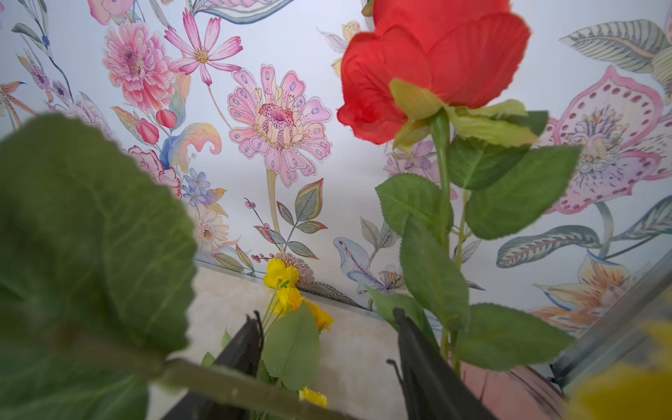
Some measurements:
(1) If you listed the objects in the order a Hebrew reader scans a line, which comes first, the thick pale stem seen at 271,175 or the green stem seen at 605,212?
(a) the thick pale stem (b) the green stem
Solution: b
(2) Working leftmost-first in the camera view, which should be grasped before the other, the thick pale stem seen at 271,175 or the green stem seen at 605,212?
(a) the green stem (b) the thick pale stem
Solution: b
